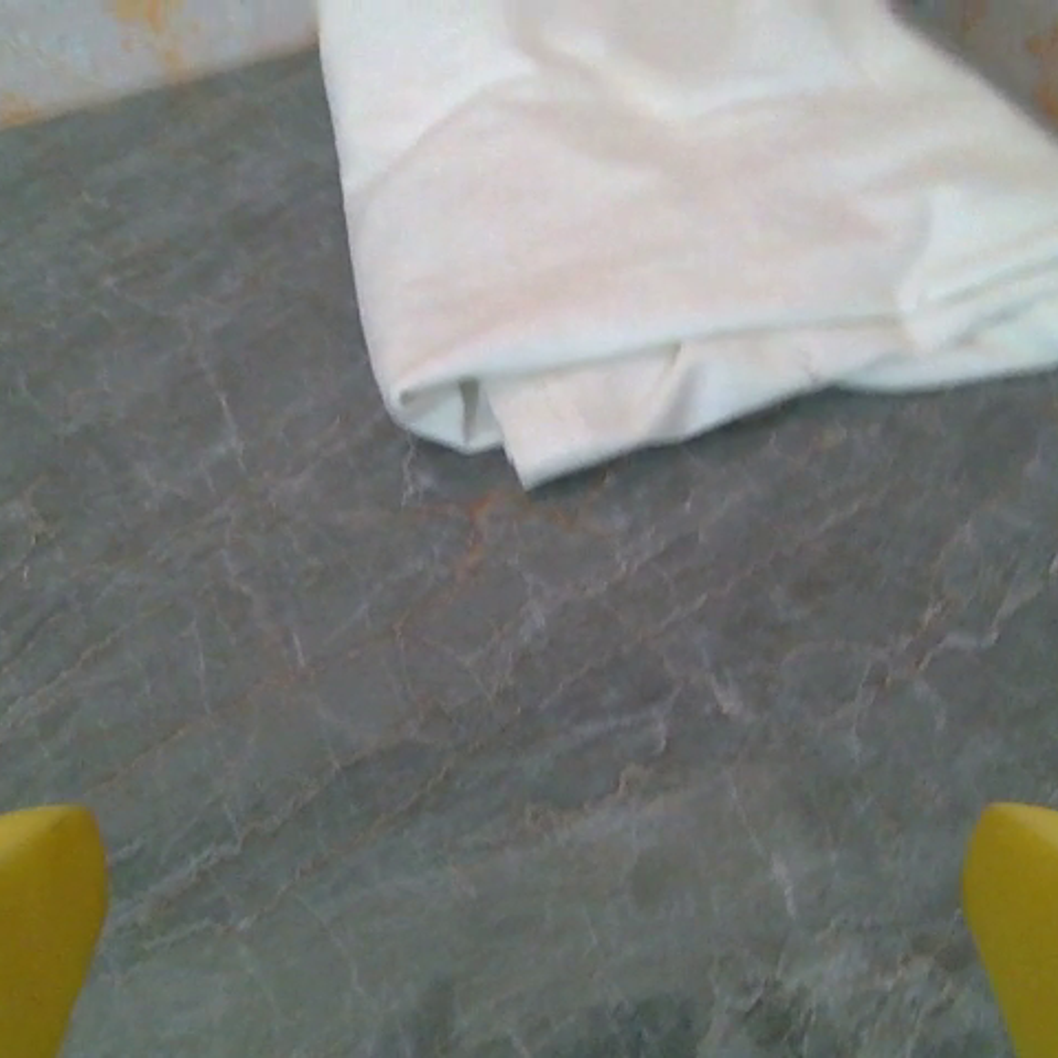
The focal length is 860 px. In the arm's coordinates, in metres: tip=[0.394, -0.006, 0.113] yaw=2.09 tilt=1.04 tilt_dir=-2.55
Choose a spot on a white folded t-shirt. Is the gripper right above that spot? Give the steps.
White folded t-shirt: pixel (697, 221)
Going straight down, the gripper lands at: (593, 956)
Gap right in the picture ~ 0.040 m
Gap up in the picture ~ 0.188 m
Picture right, in the arm's axes = (cos(yaw), sin(yaw)) = (cos(2.09), sin(2.09)) = (-0.496, 0.868)
Picture up, in the arm's axes = (-sin(yaw), cos(yaw)) = (-0.868, -0.496)
Move = gap right * picture right + gap up * picture up = 0.040 * (-0.496, 0.868) + 0.188 * (-0.868, -0.496) = (-0.183, -0.059) m
Target = tip + move = (0.394, -0.006) + (-0.183, -0.059) = (0.211, -0.065) m
Distance to move = sqrt((-0.183)**2 + (-0.059)**2) = 0.192 m
Lined up (within 0.02 m)? 0.192 >= 0.02, so no
